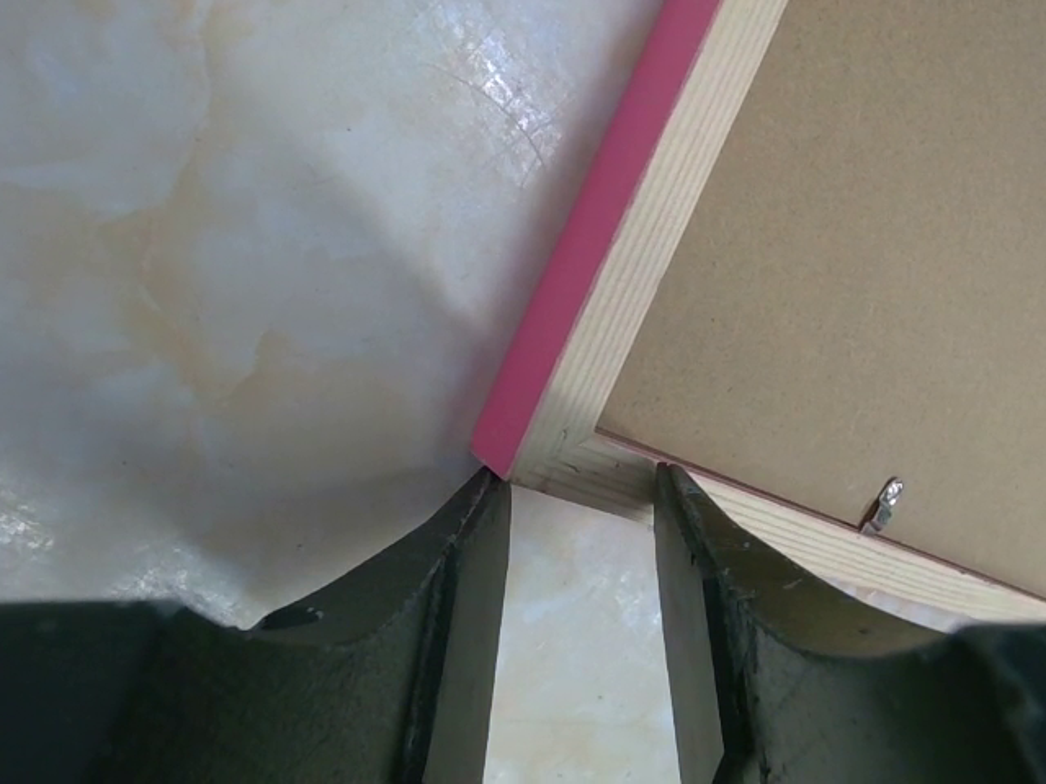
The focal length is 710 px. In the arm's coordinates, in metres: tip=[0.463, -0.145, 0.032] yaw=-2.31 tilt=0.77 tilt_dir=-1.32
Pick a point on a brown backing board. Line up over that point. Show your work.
Brown backing board: pixel (956, 314)
Where the gripper would land: (580, 483)
Gap right in the image ≈ 0.127 m
Gap up in the image ≈ 0.027 m
Image right, in the arm's axes = (cos(yaw), sin(yaw)) = (cos(-2.31), sin(-2.31)) = (-0.674, -0.739)
Image up, in the arm's axes = (-sin(yaw), cos(yaw)) = (0.739, -0.674)
Move = gap right × image right + gap up × image up = 0.127 × (-0.674, -0.739) + 0.027 × (0.739, -0.674) = (-0.066, -0.112) m
Goal = tip + move = (0.463, -0.145) + (-0.066, -0.112) = (0.397, -0.257) m
Distance to move = √((-0.066)² + (-0.112)²) = 0.130 m
Lined up to begin with (within 0.02 m)? 0.130 ≥ 0.02, so no
